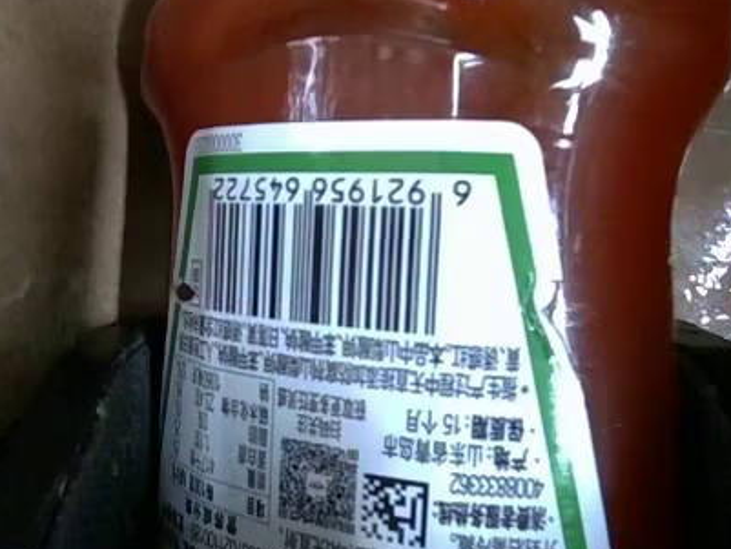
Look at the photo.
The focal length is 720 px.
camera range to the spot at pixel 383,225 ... 6.3 cm
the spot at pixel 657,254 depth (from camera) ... 7.0 cm
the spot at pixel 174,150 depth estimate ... 7.4 cm
